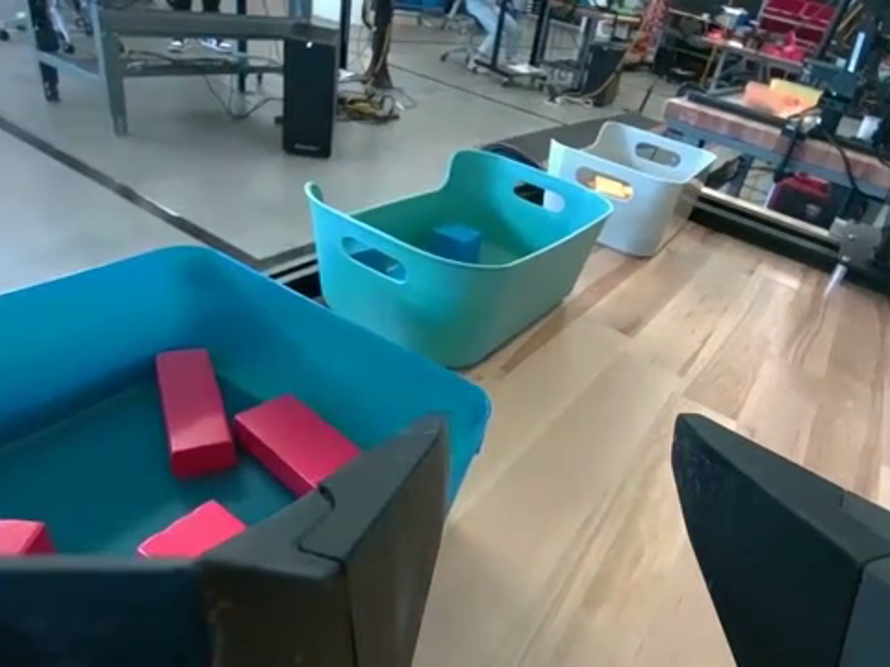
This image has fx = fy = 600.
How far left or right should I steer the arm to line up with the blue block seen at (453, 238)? left: 0.060 metres
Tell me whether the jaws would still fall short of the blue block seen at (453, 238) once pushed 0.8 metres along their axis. no
